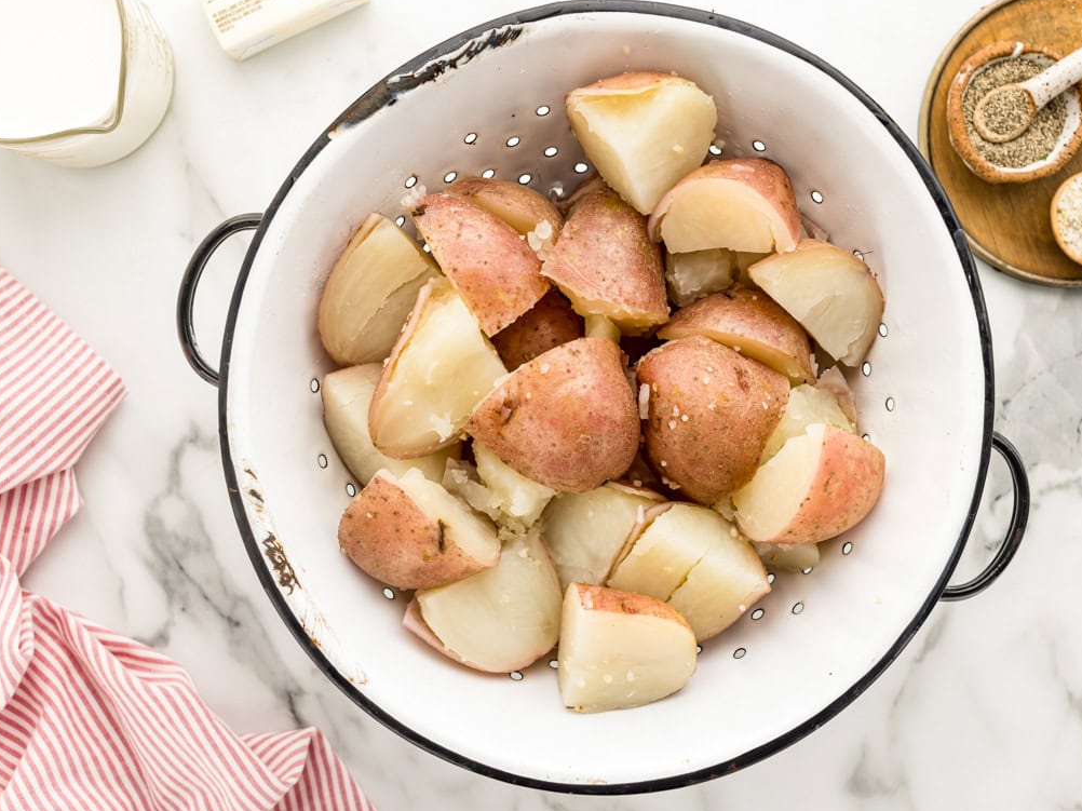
Prompt: What's the camera's distance to the white measuring spoon?
Response: Approx. 622 millimetres.

Prompt: When you look at this picture and think about how far things are from the camera, which would you say is nearer, the small wooden bowl or the potato wedge at <432, 377>?
Response: The potato wedge.

Prompt: please estimate depth for the point at <813, 491>
Response: Approx. 535 millimetres.

Prompt: At what distance from the camera does the point at <231, 626> appear?
Response: Approx. 651 millimetres.

Prompt: Give me the direct distance from the point at <288, 69> to the potato wedge at <432, 377>.
Response: Approx. 180 millimetres.

